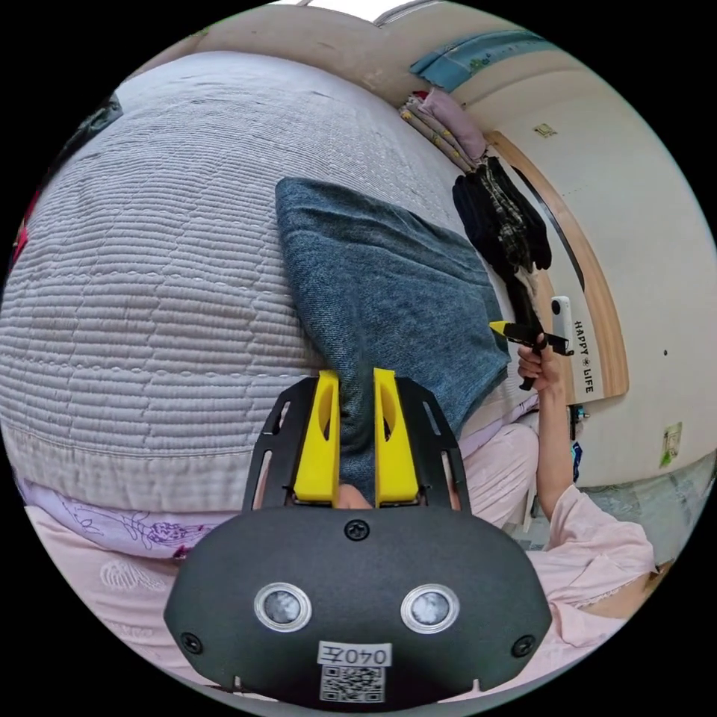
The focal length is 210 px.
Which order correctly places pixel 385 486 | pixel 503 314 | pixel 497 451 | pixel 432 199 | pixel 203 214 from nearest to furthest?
1. pixel 385 486
2. pixel 203 214
3. pixel 497 451
4. pixel 432 199
5. pixel 503 314

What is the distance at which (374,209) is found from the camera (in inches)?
7.67

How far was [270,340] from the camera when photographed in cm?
15.0

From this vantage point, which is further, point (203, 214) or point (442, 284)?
point (442, 284)

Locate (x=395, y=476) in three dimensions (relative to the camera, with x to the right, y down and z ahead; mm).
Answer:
(12, 38, 66)

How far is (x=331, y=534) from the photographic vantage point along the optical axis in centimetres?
4.4

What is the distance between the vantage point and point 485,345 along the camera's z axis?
0.291 metres

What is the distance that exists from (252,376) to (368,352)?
0.089 metres

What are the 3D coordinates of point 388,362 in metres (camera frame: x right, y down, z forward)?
(0.023, -0.003, 0.177)

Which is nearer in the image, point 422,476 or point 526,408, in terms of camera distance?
point 422,476

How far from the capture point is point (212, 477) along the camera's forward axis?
0.109 metres

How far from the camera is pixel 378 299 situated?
17.9cm

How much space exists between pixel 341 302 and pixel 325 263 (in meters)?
0.034

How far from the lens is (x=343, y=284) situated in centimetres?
15.7

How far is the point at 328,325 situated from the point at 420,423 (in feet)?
0.295

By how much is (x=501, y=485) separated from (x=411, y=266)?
41.9 cm

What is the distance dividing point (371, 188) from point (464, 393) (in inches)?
13.92

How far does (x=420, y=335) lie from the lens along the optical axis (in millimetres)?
206

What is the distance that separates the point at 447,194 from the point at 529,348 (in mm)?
652

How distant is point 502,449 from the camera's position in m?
0.359

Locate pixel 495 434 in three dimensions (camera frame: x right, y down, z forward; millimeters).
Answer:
(305, 155, 405)

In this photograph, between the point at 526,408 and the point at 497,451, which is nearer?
the point at 497,451

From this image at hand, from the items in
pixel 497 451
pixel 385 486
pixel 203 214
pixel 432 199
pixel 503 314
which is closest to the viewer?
pixel 385 486
